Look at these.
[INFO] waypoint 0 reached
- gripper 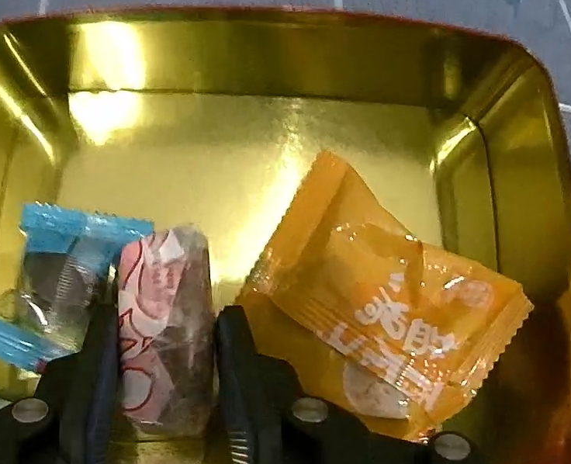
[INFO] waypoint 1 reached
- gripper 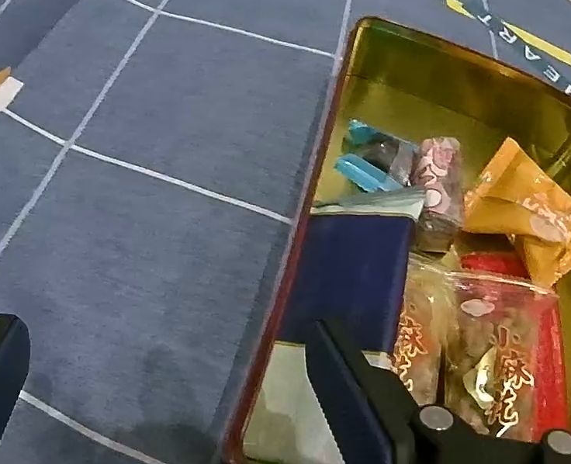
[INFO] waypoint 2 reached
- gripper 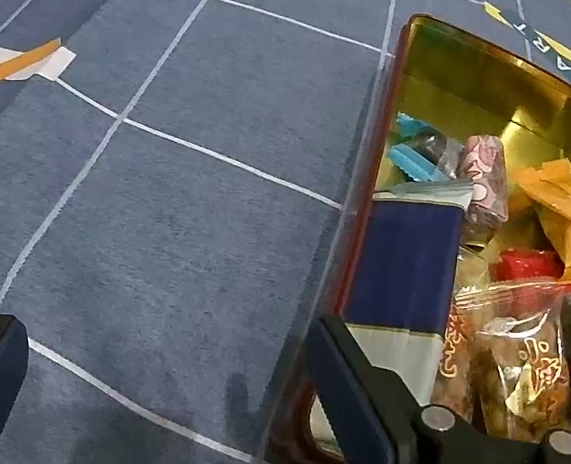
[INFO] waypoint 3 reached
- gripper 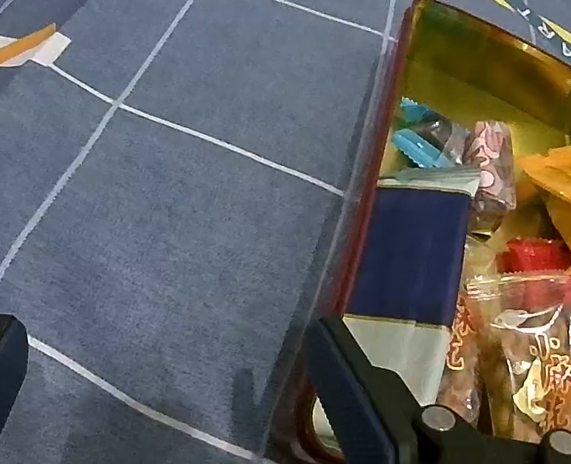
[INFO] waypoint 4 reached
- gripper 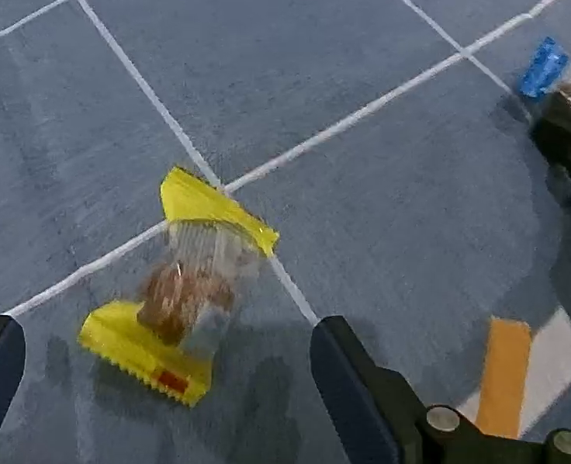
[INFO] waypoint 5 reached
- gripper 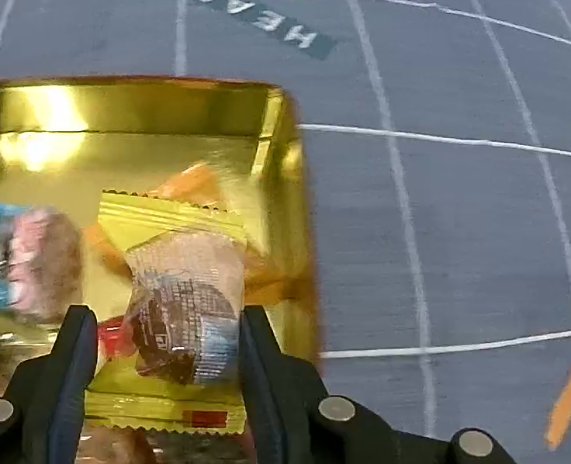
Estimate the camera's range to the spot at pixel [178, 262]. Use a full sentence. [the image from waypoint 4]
Relative to the camera, the spot at pixel [178, 262] sits at a depth of 0.130 meters.
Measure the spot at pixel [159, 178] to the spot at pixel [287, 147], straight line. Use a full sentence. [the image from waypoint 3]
Going straight from the spot at pixel [159, 178] to the spot at pixel [287, 147] covers 0.065 meters.
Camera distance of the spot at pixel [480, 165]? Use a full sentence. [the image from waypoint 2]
The spot at pixel [480, 165] has a depth from the camera of 0.224 meters.
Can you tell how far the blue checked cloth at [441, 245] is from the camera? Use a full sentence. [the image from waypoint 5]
The scene depth at the blue checked cloth at [441, 245] is 0.259 meters.
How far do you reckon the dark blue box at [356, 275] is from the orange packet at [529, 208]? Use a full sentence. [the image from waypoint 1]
From the dark blue box at [356, 275] to the orange packet at [529, 208] it is 0.107 meters.
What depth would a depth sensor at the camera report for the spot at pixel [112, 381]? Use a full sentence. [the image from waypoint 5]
The scene depth at the spot at pixel [112, 381] is 0.106 meters.
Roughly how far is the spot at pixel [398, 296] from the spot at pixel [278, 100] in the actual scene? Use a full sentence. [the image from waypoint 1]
The 3D distance between the spot at pixel [398, 296] and the spot at pixel [278, 100] comes to 0.141 meters.
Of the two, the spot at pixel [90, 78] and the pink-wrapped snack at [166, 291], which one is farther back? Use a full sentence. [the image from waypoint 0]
Of the spot at pixel [90, 78] and the pink-wrapped snack at [166, 291], the one farther from the camera is the spot at pixel [90, 78].
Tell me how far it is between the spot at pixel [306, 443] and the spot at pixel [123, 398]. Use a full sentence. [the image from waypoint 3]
The actual distance between the spot at pixel [306, 443] and the spot at pixel [123, 398] is close to 0.075 meters.
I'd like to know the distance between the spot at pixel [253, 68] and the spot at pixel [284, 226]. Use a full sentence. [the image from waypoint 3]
As the crow flies, the spot at pixel [253, 68] to the spot at pixel [284, 226] is 0.097 meters.
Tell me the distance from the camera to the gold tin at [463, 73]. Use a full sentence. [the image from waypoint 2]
The scene depth at the gold tin at [463, 73] is 0.272 meters.
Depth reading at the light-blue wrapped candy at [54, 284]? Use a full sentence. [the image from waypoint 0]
The distance between the camera and the light-blue wrapped candy at [54, 284] comes out to 0.117 meters.
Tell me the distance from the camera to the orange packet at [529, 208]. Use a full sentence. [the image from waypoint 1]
Seen from the camera, the orange packet at [529, 208] lies at a depth of 0.220 meters.
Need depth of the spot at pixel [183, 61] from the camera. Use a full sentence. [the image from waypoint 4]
Along the camera's viewing axis, the spot at pixel [183, 61] is 0.177 meters out.
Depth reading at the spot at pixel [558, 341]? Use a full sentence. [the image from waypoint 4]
The camera is separated from the spot at pixel [558, 341] by 0.154 meters.
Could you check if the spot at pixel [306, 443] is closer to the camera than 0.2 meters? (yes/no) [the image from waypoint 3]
yes
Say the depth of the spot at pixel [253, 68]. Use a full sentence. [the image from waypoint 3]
The scene depth at the spot at pixel [253, 68] is 0.253 meters.
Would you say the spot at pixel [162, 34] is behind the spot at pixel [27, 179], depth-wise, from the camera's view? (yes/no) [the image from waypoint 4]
yes
